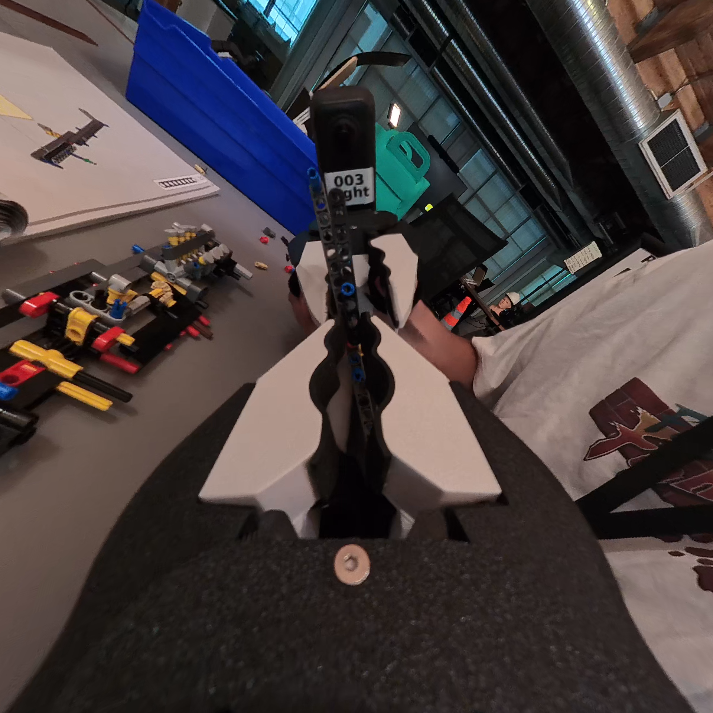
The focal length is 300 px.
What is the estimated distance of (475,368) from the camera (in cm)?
43.9

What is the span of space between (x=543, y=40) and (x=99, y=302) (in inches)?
227.24

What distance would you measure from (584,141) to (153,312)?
5924 mm

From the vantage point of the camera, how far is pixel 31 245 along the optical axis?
0.167 meters

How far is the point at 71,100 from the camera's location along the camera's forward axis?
276 millimetres

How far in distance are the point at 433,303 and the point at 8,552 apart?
16.852 feet

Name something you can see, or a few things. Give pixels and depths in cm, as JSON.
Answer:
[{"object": "half-built chassis", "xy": [96, 320], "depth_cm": 13.9}, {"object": "grey table", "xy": [239, 308], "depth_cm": 26.0}, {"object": "long holed technic beam", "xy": [335, 247], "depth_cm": 13.7}]

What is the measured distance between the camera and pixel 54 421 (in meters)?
0.126

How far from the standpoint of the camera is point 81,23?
1.385 ft

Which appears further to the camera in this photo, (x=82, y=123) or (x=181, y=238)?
(x=82, y=123)

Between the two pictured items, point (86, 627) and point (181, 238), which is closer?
point (86, 627)

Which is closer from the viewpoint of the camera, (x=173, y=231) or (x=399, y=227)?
(x=173, y=231)

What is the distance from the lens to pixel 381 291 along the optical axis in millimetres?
210

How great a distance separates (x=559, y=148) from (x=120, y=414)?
6162 mm

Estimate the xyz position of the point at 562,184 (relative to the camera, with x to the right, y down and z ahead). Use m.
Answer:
(3.302, -2.761, 4.798)

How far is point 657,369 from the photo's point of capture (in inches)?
10.28

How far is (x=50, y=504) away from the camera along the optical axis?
0.362 ft

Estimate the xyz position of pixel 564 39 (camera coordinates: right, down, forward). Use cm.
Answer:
(179.9, -274.7, 259.0)
